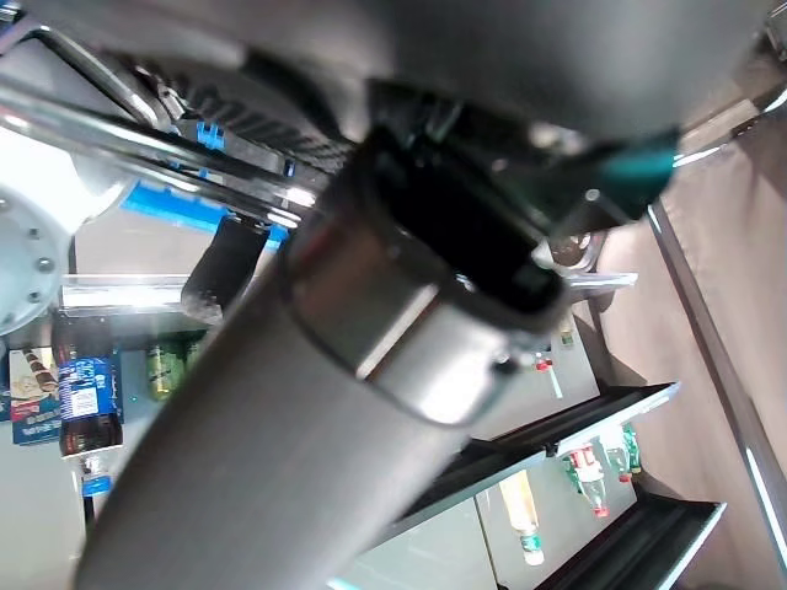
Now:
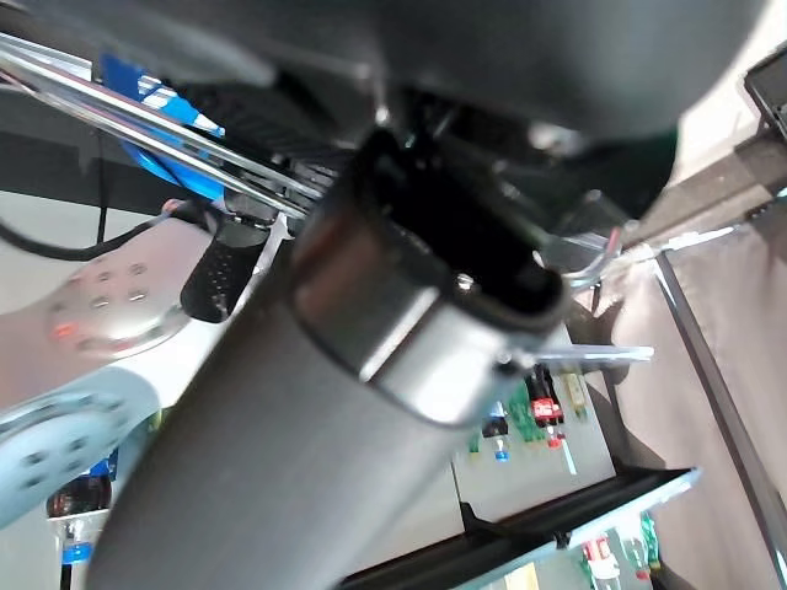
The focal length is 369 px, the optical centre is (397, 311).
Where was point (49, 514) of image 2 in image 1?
[64, 452]
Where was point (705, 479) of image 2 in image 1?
[683, 392]
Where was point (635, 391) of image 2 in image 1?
[618, 317]
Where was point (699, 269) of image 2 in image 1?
[684, 192]
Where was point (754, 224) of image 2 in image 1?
[740, 142]
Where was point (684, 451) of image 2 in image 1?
[664, 368]
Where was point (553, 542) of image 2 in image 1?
[543, 452]
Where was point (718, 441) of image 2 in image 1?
[696, 358]
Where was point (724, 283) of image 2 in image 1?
[708, 204]
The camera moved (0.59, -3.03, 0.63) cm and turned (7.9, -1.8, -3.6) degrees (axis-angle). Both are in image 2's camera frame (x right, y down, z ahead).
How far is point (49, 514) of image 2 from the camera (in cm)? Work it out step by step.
In image 1: (64, 452)
Lens distortion: too large to triangulate
Depth ≈ 40.0 cm
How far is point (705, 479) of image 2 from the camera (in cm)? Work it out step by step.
In image 1: (683, 392)
Lens distortion: small
With the camera's turn undone = (683, 392) rotated by (-7.9, 1.8, 3.6) degrees = (708, 470)
Disparity in y = 470 - 479 = -9 px, too small to triangulate
Depth ≈ 128.8 cm
